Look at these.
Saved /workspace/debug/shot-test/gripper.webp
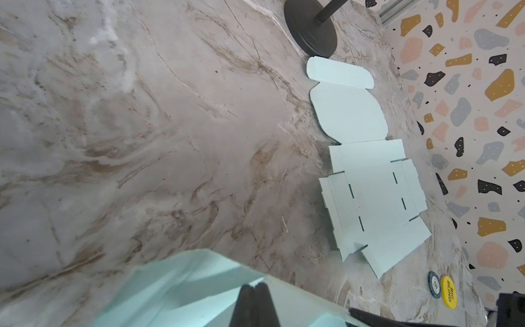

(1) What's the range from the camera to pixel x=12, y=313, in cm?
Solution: Maybe 15.0 centimetres.
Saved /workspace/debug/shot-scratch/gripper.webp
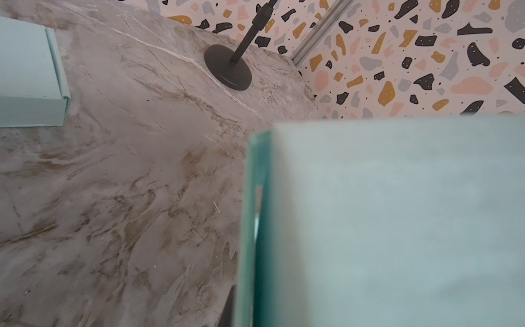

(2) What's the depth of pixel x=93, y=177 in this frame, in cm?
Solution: Maybe 27.7 centimetres.
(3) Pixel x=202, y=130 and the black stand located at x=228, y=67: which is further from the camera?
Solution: the black stand located at x=228, y=67
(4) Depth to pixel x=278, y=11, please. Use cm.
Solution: About 69.0 centimetres from the camera.
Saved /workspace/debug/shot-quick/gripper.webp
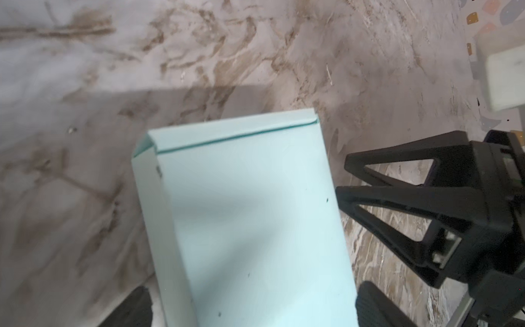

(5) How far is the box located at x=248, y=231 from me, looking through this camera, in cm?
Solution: It's about 11.9 centimetres away.
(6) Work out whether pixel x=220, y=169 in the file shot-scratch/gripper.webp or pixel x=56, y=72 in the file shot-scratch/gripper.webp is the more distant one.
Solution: Pixel x=220, y=169 in the file shot-scratch/gripper.webp is farther.
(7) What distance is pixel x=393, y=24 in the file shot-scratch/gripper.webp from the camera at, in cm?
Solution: It's 70.2 centimetres away.
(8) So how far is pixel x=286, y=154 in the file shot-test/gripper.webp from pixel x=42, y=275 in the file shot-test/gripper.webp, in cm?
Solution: approx 25.1 centimetres
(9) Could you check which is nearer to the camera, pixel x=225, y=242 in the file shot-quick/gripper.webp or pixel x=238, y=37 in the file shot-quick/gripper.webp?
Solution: Going with pixel x=225, y=242 in the file shot-quick/gripper.webp.
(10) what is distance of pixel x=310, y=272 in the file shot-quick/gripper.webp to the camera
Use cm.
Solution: Around 14.0 centimetres.
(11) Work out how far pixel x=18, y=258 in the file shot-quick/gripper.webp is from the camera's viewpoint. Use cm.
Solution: Around 10.2 centimetres.
